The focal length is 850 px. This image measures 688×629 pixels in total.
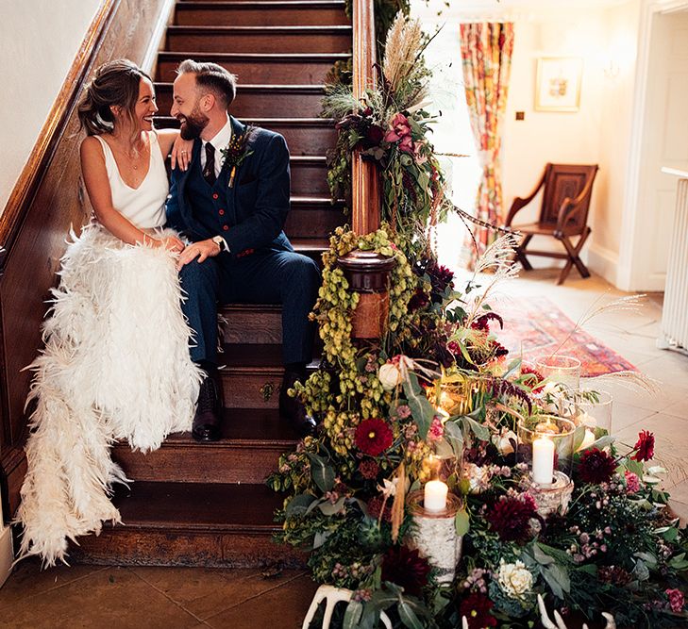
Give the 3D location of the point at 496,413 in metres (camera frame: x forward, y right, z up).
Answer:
(2.77, 0.50, -0.32)

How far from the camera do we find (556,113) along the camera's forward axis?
752 centimetres

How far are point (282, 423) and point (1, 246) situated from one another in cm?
110

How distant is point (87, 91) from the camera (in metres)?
3.12

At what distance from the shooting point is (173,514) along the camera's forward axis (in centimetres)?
274

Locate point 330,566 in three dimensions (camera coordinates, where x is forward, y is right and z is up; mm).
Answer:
(2367, -37, -701)

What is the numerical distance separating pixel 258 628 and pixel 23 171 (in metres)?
1.65

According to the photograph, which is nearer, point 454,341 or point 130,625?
point 130,625

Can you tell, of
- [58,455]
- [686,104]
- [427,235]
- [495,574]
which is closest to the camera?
[495,574]

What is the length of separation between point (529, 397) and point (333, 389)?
2.08 ft

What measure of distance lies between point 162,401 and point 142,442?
15 cm

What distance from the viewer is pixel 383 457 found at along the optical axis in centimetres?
245

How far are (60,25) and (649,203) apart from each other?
15.7 feet

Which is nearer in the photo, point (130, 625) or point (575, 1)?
point (130, 625)

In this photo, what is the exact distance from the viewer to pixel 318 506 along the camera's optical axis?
97.4 inches

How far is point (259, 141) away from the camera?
3.21m

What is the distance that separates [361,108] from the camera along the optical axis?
3.19 meters

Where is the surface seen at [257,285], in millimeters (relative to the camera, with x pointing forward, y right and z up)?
(3164, -323, 109)

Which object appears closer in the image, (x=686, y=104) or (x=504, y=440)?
(x=504, y=440)

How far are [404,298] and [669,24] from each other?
4757mm

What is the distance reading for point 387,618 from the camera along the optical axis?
2.17 metres

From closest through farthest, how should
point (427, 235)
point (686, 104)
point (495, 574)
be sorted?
point (495, 574), point (427, 235), point (686, 104)

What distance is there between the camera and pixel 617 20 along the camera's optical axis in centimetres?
697
